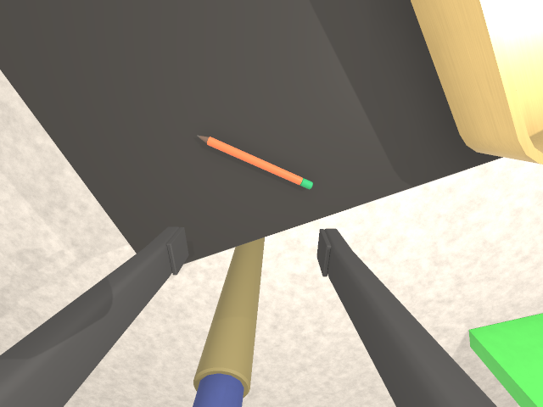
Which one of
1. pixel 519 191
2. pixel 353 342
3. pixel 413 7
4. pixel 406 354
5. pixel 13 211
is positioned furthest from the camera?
pixel 353 342

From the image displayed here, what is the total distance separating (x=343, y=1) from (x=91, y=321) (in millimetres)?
254

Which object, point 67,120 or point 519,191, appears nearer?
point 67,120

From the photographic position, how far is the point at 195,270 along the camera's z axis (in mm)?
1233

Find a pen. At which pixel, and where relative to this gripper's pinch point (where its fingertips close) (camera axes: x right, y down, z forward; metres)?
[256, 162], offset (-0.004, -0.064, 0.090)

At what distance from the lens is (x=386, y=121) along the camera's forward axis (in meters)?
0.208

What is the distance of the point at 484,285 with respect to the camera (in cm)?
122.8

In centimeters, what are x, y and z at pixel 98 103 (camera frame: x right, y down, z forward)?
(-16.5, -9.5, 20.7)

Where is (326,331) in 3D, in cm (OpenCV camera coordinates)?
(35.2, 82.7, 139.6)

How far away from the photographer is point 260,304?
132.1cm

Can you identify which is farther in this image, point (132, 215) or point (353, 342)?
point (353, 342)

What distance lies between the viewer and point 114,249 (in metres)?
1.193

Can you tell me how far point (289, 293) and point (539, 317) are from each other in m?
1.477

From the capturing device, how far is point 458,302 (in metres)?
1.279

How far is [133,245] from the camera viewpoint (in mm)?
267

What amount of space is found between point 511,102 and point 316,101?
0.450 ft

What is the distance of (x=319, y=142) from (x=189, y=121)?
12.9 cm

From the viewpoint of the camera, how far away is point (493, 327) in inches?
51.92
